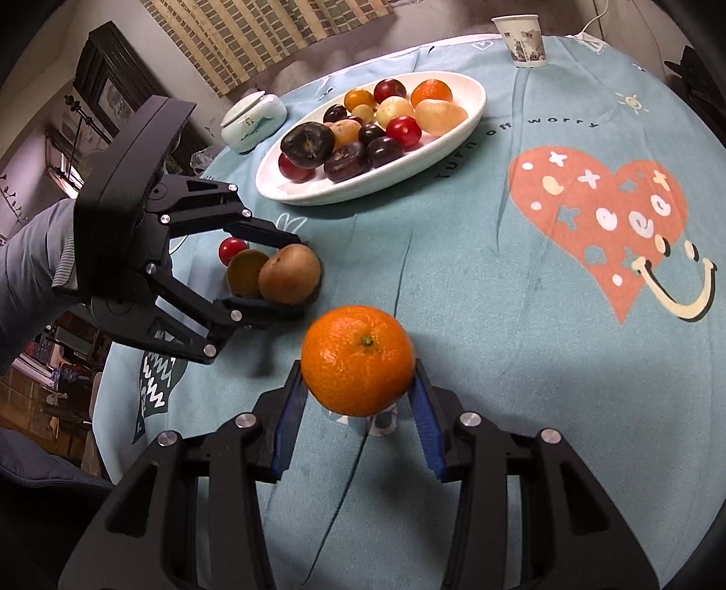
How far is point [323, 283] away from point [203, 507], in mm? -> 193 millimeters.
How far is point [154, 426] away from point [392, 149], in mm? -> 334 millimeters.
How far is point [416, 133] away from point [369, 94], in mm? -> 140 millimeters.
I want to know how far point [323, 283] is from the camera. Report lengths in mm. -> 189 millimeters.
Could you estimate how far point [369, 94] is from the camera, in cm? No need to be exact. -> 28 centimeters.
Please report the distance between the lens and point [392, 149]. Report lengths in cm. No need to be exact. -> 19 centimeters.
